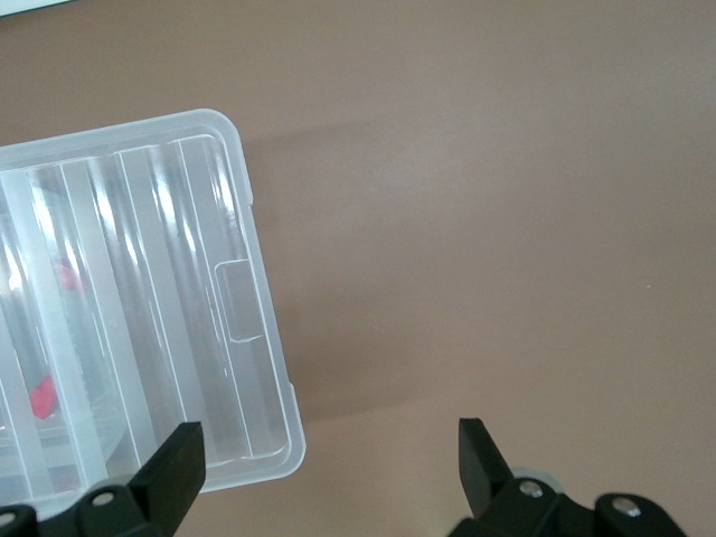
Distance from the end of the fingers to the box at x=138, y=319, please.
38.8 cm
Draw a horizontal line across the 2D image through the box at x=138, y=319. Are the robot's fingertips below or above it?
below
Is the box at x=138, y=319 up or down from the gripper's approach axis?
down
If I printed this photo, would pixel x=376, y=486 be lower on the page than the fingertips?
yes
